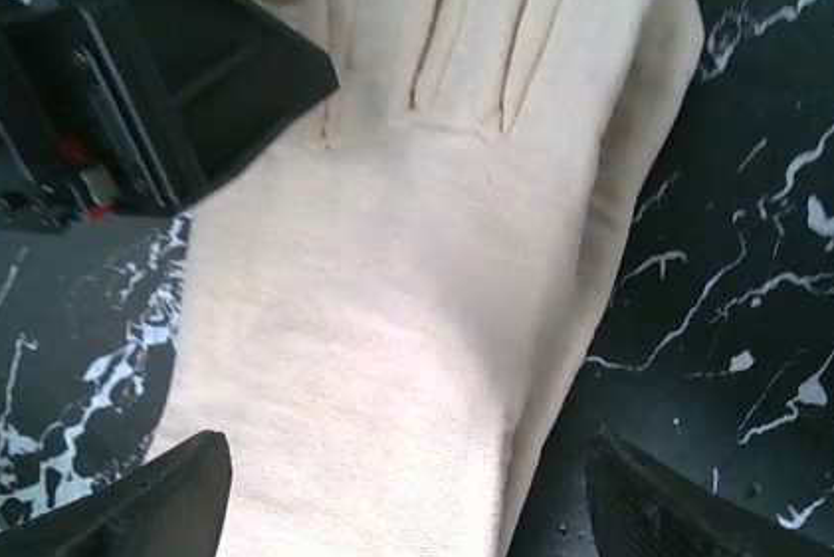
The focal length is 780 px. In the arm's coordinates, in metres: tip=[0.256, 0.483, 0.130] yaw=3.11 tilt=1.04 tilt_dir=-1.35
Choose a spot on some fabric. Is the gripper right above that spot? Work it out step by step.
Fabric: pixel (395, 294)
Going straight down, the gripper lands at: (517, 448)
Gap right in the picture ≈ -0.038 m
Gap up in the picture ≈ 0.047 m
Picture right, in the arm's axes = (cos(yaw), sin(yaw)) = (cos(3.11), sin(3.11)) = (-1.000, 0.032)
Picture up, in the arm's axes = (-sin(yaw), cos(yaw)) = (-0.032, -1.000)
Move = gap right × picture right + gap up × picture up = -0.038 × (-1.000, 0.032) + 0.047 × (-0.032, -1.000) = (0.036, -0.048) m
Goal = tip + move = (0.256, 0.483) + (0.036, -0.048) = (0.292, 0.435) m
Length of the move = √(0.036² + (-0.048)²) = 0.060 m
Lined up (within 0.02 m)? 0.060 ≥ 0.02, so no
